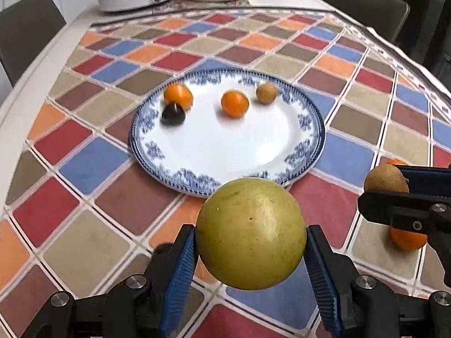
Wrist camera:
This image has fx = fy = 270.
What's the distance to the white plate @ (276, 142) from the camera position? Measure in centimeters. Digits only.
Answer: 29.6
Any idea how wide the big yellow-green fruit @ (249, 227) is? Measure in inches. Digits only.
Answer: 1.8
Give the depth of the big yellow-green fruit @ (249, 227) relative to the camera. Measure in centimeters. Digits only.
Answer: 9.8
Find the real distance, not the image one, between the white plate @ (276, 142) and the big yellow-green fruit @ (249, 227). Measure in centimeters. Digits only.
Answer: 20.5
